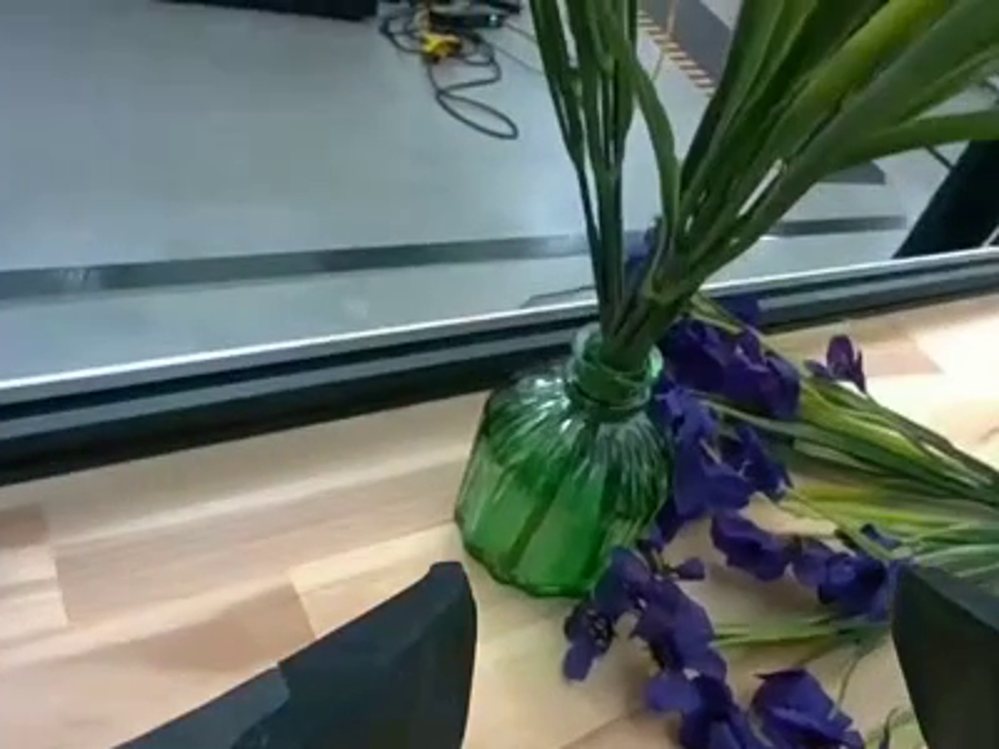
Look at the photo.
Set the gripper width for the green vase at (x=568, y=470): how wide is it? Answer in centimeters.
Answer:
Something like 5.9 centimeters.
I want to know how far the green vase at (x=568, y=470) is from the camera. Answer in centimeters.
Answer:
The camera is 23.1 centimeters from the green vase at (x=568, y=470).
